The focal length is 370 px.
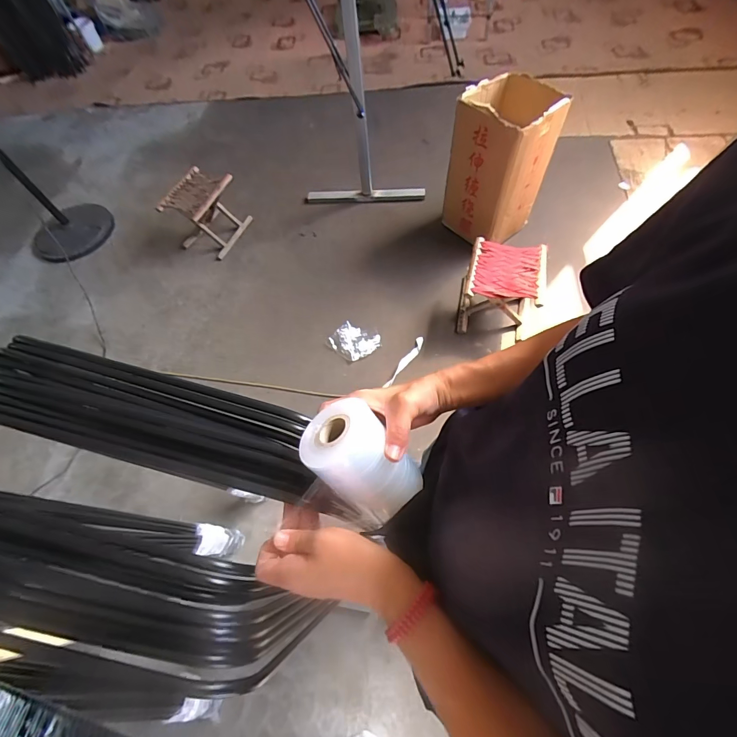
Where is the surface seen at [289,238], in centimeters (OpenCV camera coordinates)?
(-39.2, -64.3, 184.6)

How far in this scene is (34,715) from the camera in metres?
0.303

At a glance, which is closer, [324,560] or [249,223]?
[324,560]

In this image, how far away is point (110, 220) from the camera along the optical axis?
2.031 meters

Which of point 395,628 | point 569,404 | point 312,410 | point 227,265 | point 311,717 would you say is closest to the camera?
point 569,404

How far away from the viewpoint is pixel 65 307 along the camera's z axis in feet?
5.609

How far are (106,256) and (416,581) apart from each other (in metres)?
2.150

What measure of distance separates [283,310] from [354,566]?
1.467 meters

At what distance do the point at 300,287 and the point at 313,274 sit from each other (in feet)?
0.340

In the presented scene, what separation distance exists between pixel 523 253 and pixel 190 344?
4.524 ft

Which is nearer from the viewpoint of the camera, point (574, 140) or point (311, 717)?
point (311, 717)

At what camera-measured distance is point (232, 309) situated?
1660 millimetres

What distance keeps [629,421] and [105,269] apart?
2222 millimetres

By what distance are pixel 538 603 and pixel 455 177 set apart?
1636mm

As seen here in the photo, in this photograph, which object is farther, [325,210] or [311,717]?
[325,210]

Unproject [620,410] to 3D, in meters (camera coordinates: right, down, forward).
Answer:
(0.114, 0.019, 0.169)

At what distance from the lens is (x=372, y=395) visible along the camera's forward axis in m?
0.346

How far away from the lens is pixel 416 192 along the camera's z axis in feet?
6.451

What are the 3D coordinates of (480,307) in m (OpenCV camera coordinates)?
(0.456, -0.246, 1.519)

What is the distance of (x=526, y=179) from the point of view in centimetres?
145.8

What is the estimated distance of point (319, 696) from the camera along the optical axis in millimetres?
1022

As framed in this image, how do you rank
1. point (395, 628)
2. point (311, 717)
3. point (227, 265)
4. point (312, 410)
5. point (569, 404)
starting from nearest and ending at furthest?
point (569, 404) → point (395, 628) → point (311, 717) → point (312, 410) → point (227, 265)

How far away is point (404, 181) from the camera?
2095mm
